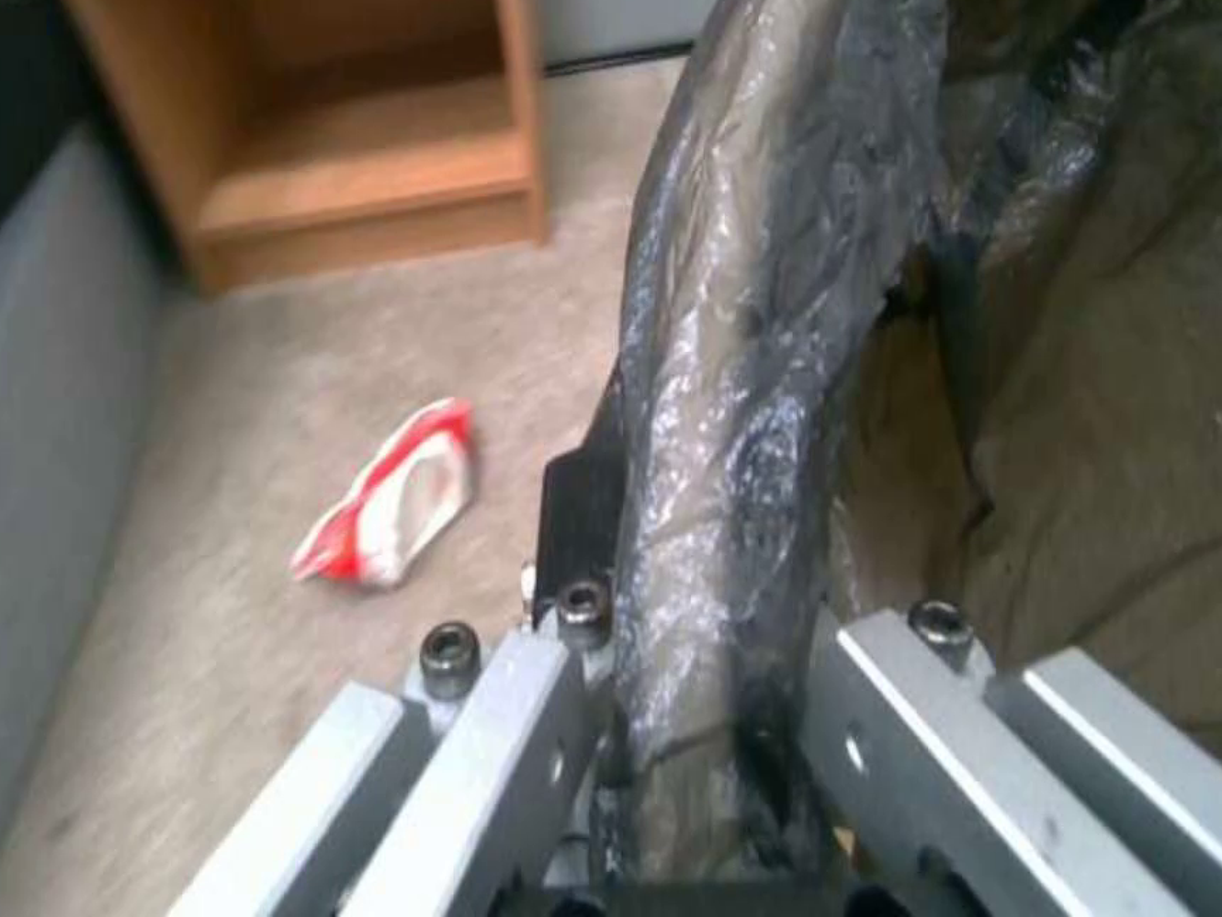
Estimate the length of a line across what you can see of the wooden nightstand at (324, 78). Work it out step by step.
Actual size ≈ 41.9 cm
Edge pixels: (112, 97), (540, 59)
Size in pixels = √((540 - 112)² + (97 - 59)²) = 430 px
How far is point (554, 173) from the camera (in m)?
0.879
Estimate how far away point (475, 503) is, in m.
0.605
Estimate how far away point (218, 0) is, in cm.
85.1
